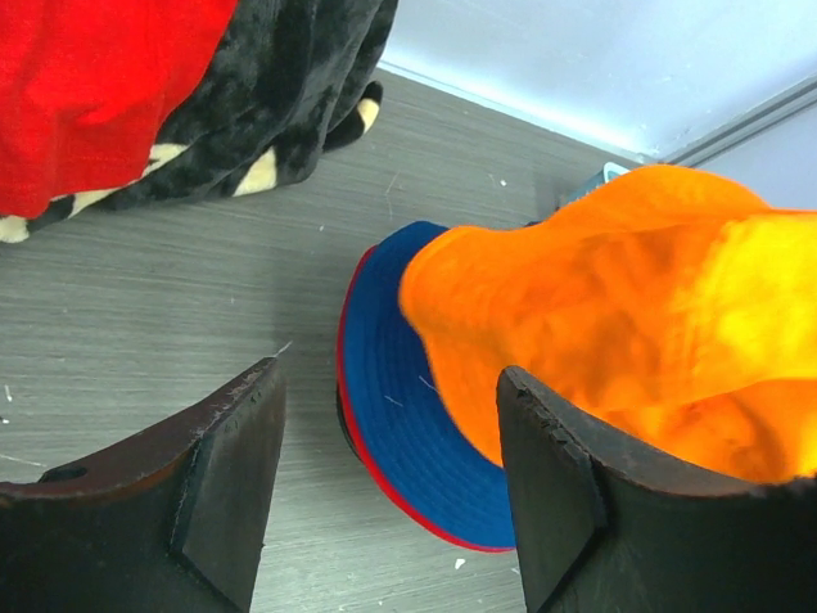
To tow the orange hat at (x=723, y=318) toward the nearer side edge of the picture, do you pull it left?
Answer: no
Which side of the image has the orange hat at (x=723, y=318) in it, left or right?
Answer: right
